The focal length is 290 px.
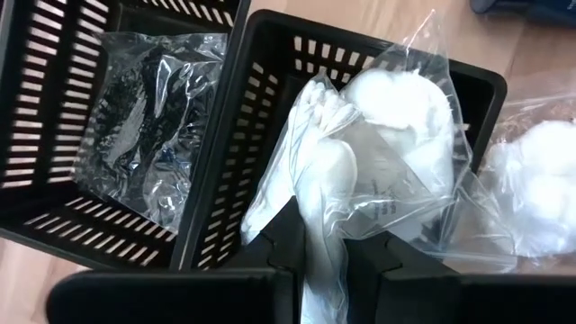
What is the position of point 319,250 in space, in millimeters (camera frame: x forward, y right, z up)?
(84, 9, -25)

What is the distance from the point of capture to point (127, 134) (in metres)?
0.162

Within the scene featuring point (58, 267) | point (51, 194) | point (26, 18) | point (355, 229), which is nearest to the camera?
point (355, 229)

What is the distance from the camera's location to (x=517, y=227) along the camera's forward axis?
0.494ft

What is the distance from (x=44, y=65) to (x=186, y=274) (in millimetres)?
180

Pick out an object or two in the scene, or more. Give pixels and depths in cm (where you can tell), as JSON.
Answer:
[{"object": "clear packet", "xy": [148, 117]}, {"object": "tray", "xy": [237, 135], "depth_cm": 14.1}]

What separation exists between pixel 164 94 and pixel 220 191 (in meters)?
0.058

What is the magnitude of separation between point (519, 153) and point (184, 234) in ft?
0.567

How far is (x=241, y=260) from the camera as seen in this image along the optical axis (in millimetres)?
62

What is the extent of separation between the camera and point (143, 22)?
176 mm

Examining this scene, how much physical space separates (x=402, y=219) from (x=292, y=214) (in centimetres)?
3.6

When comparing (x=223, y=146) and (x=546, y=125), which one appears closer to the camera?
(x=223, y=146)

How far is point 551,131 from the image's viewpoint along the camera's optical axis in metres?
0.148

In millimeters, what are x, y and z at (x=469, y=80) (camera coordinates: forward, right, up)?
(118, 73, 34)

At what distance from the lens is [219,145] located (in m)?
0.130

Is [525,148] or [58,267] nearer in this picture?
[525,148]

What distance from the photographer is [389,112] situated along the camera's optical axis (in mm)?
118

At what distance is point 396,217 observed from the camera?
0.092 metres
